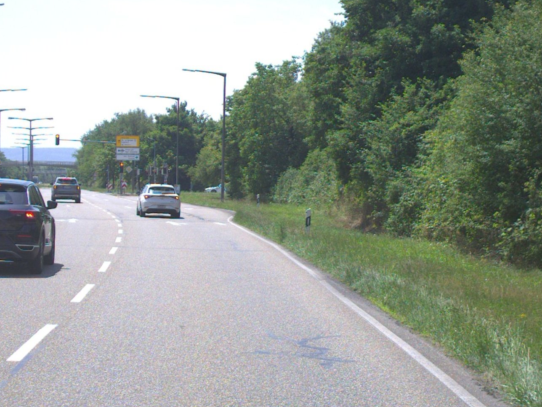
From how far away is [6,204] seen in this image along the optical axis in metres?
22.0

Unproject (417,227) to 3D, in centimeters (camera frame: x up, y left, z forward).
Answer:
(-71, -440, 4363)

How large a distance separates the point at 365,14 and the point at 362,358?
41.4 m

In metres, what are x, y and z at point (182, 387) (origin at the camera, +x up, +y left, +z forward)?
(-1.40, 0.68, 11.02)

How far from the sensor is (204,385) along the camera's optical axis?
11107 mm

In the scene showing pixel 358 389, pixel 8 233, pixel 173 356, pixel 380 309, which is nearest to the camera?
pixel 358 389

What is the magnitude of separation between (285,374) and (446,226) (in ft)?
95.4

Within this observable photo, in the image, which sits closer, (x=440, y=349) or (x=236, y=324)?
(x=440, y=349)

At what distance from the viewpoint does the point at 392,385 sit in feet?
37.2

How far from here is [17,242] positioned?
2199cm

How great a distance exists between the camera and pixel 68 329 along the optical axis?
1488 centimetres

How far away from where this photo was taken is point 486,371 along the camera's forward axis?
470 inches

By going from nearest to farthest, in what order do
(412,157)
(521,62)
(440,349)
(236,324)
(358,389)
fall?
(358,389), (440,349), (236,324), (521,62), (412,157)

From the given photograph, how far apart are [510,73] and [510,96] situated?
2.24ft

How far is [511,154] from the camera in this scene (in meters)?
29.7

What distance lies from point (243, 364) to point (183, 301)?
254 inches

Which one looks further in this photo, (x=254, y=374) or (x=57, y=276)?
(x=57, y=276)

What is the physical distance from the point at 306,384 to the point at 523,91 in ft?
65.7

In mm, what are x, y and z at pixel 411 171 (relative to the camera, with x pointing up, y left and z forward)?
(1025, -4535, 46690)

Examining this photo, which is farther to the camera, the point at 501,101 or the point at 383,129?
the point at 383,129

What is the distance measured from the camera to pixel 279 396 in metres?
10.6

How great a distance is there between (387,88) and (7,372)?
1531 inches

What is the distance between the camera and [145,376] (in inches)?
454
